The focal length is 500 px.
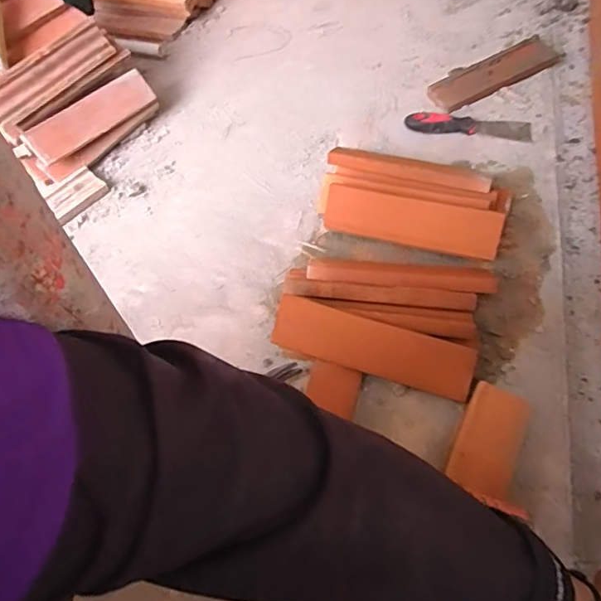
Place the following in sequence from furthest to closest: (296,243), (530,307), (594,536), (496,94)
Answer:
(496,94) > (296,243) > (530,307) > (594,536)

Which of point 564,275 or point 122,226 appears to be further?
point 122,226

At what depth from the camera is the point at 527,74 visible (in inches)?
34.71

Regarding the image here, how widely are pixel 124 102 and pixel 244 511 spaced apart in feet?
2.70

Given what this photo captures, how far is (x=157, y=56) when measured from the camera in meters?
1.02

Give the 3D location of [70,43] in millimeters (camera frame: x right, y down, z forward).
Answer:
(-376, -419, 793)

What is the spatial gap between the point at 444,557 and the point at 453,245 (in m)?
0.49

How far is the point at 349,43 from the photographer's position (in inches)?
39.95

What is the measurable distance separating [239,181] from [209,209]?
7.4 cm

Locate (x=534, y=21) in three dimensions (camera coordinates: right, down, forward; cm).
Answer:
(45.9, -54.9, 98.1)

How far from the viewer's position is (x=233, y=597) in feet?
0.72

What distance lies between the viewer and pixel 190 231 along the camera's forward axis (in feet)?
2.52

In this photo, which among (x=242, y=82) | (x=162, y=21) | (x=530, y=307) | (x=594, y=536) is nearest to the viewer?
(x=594, y=536)

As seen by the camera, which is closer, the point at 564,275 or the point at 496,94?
the point at 564,275

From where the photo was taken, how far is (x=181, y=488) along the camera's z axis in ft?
0.58

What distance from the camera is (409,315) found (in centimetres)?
60.7

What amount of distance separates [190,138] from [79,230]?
25.7cm

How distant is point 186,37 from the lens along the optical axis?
1070 mm

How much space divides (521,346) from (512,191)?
247 mm

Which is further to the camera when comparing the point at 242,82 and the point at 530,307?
the point at 242,82

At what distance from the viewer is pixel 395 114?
862 millimetres

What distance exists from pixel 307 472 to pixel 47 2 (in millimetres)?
915

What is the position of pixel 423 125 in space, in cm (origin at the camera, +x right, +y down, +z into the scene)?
(20.3, -29.1, 82.5)
